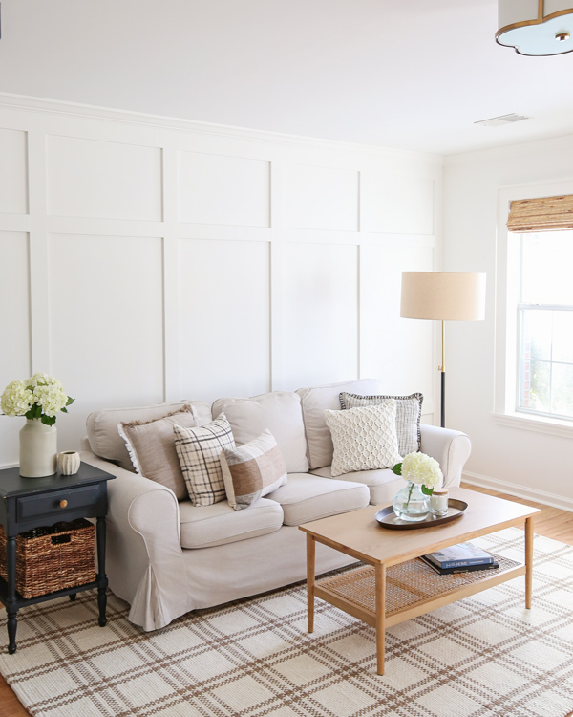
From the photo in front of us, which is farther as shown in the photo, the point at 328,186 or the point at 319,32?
the point at 328,186

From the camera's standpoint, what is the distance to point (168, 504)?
3.13 m

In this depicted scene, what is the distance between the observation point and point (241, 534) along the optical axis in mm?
3371

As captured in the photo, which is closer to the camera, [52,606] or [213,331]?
[52,606]

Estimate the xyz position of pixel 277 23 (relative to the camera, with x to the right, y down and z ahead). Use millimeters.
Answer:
(-35, -1306, 2734)

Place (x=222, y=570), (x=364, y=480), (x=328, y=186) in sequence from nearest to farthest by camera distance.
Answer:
1. (x=222, y=570)
2. (x=364, y=480)
3. (x=328, y=186)

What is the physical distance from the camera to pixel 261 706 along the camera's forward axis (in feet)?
8.46

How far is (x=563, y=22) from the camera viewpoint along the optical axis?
231cm

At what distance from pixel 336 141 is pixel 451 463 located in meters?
2.38

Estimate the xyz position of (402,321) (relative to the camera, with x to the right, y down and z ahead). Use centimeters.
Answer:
(92, -29, 555)

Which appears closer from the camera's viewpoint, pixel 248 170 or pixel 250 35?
pixel 250 35

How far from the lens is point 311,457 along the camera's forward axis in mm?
4316

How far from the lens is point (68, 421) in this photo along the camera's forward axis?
13.2 ft

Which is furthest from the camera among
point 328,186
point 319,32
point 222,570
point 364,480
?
point 328,186

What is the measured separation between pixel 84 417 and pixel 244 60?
7.07 feet

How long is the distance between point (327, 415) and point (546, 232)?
2243 mm

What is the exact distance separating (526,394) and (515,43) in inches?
132

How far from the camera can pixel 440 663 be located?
113 inches

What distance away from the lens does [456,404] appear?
577 centimetres

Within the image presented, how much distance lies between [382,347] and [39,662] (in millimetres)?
3388

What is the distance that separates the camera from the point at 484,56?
10.3ft

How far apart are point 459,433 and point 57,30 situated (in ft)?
10.0

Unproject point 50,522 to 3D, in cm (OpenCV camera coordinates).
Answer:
(-103, 71, 304)
